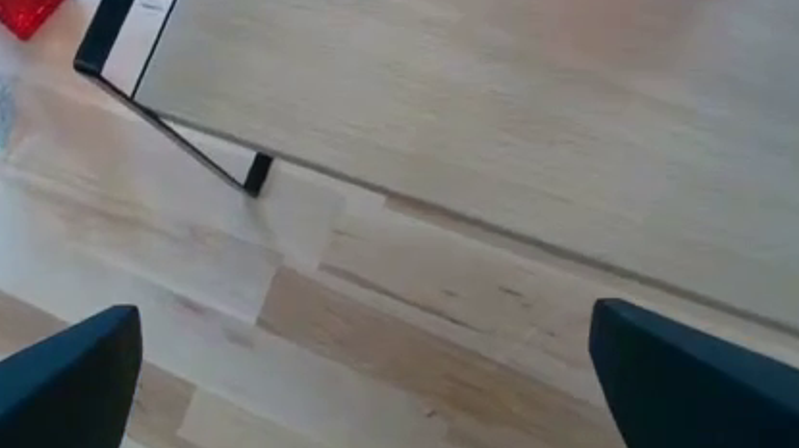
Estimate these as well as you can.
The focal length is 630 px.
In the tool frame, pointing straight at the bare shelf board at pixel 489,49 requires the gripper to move up.
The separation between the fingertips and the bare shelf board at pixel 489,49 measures 5.3 in.
